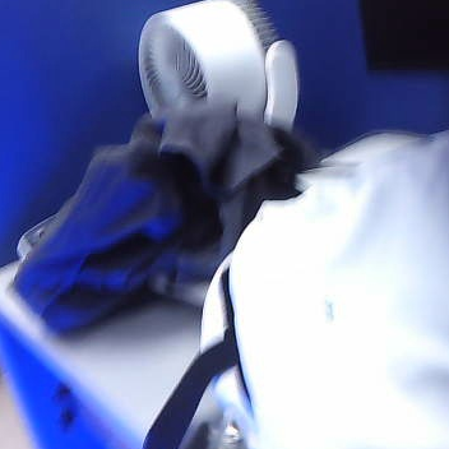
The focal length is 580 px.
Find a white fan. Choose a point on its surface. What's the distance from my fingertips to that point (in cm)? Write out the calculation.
Where the fingertips would meet: pixel (217, 426), depth ≈ 9.6 cm
White fan: pixel (214, 50), depth ≈ 78.4 cm
Forward = object depth - fingertip depth = 78.4 - 9.6 = 68.8 cm
Right of the fingertips ≈ -6.7 cm
Down from the fingertips ≈ -24.1 cm
Straight-line distance = √(forward² + right² + down²) = √(68.8² + (-6.7)² + (-24.1)²) = 73.2 cm
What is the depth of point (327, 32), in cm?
93.0
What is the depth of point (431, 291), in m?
0.372
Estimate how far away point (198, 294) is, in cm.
59.4
